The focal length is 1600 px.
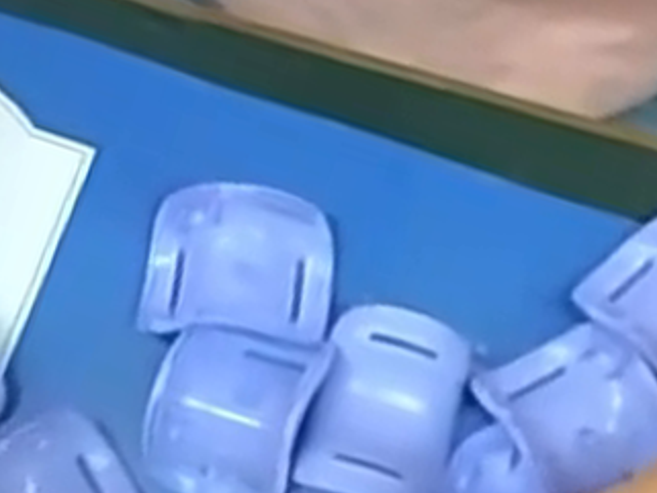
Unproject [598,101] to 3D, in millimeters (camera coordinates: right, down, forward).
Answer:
(73, -39, 430)

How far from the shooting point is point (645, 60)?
41.7 cm

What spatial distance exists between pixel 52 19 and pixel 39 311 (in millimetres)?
66

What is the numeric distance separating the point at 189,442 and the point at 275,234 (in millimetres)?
45

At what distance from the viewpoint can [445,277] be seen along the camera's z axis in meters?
0.336

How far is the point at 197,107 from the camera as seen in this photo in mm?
348

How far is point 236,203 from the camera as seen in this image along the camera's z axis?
1.072 ft

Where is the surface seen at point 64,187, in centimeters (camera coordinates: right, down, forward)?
(-5.6, -1.3, 34.0)

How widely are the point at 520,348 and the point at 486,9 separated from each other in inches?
4.95

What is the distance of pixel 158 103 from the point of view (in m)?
0.346

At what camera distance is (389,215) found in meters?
0.342

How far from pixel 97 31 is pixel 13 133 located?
0.029 meters

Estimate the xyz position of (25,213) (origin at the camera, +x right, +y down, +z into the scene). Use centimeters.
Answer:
(-6.4, -0.7, 33.9)

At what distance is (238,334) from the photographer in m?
0.326

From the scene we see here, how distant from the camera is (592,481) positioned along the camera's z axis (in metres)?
0.316

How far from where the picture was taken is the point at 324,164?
346mm
